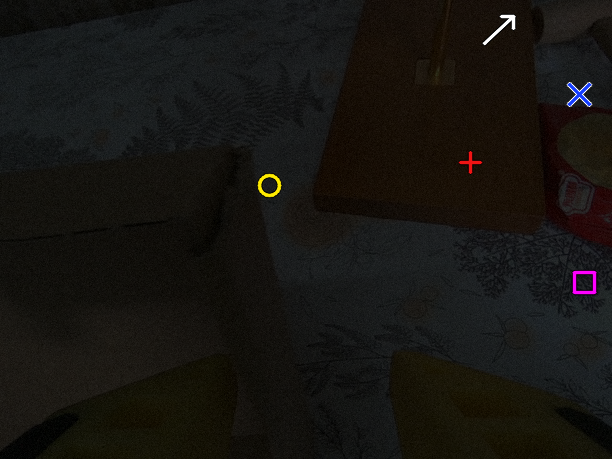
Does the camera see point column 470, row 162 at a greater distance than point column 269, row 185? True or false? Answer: false
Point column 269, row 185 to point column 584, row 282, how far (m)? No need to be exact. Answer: ~0.18 metres
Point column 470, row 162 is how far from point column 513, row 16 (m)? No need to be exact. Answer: ~0.13 metres
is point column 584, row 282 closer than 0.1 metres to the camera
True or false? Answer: false
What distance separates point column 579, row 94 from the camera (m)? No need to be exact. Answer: ~0.24 metres
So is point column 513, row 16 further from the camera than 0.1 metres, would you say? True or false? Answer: true
